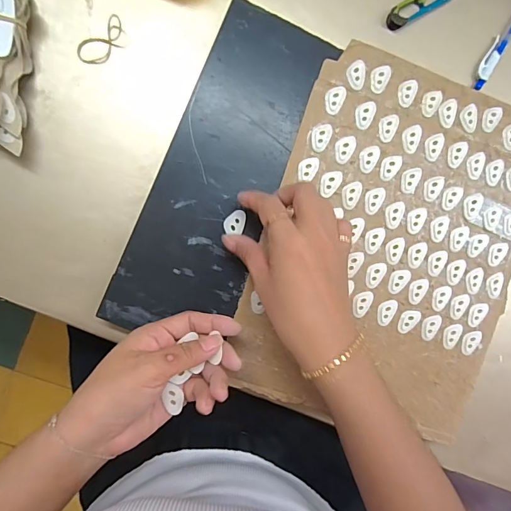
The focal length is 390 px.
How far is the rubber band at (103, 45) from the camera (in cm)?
34.7
